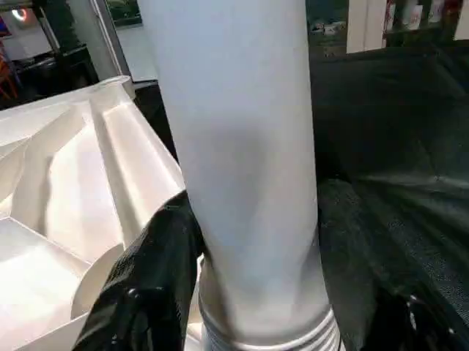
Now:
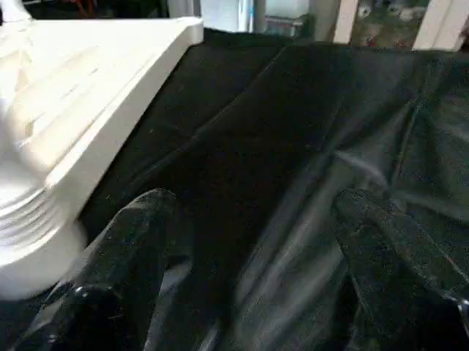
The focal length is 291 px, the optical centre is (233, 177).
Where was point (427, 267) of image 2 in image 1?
on the gripper
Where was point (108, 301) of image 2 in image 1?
on the gripper
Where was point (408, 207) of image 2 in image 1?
out of view
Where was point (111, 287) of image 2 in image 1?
on the gripper
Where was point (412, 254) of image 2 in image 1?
on the gripper
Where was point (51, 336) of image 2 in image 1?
on the gripper
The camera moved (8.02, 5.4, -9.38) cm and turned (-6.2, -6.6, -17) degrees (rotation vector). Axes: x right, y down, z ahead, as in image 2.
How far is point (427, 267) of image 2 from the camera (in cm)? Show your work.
Match in image 1: it moves with the camera, so can't triangulate
Depth by eye ≈ 6.4 cm
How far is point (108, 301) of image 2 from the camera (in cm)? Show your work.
Match in image 1: it moves with the camera, so can't triangulate
Depth by eye ≈ 5.4 cm
